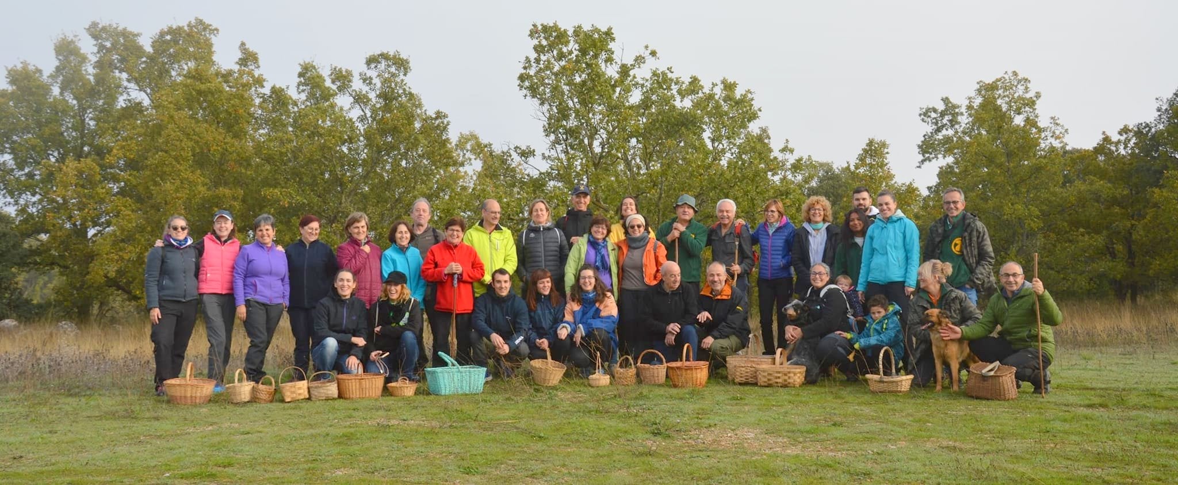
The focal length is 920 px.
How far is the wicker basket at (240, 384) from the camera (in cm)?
748.0
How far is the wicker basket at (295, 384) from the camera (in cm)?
746.9
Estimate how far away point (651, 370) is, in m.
8.266
